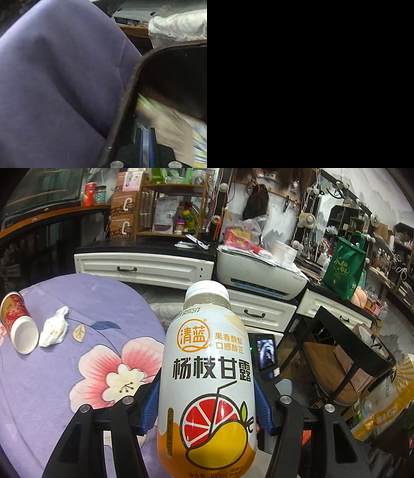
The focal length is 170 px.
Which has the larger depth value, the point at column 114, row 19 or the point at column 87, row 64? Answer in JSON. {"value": "point at column 114, row 19"}
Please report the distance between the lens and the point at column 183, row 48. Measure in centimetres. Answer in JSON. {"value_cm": 26.7}
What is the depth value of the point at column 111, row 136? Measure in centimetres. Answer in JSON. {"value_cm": 20.3}
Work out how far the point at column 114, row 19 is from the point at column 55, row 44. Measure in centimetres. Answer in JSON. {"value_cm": 78.8}
